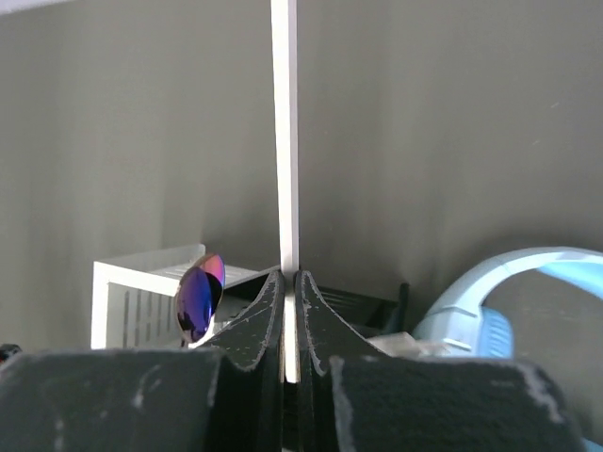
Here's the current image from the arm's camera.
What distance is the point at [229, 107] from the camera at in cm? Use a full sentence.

The camera sees the point at [229, 107] at a depth of 36.9cm.

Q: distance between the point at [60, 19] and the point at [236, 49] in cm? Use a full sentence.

The Euclidean distance from the point at [60, 19] to the point at [236, 49] measures 26.2cm.

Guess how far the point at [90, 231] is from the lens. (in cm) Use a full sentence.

From where the picture was taken, the point at [90, 231] is about 45.2cm away.

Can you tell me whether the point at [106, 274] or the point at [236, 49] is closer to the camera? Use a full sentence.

Between the point at [236, 49] and the point at [106, 274], the nearer to the camera turns out to be the point at [106, 274].

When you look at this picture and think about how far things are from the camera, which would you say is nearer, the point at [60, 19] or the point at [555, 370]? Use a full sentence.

Checking the point at [60, 19] against the point at [555, 370], the one with less depth is the point at [555, 370].

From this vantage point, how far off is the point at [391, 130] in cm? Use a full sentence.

The camera sees the point at [391, 130] at a depth of 31.2cm.

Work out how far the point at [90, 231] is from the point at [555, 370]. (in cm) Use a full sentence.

In the real scene, the point at [90, 231] and the point at [555, 370] are separated by 49.7cm, point to point.

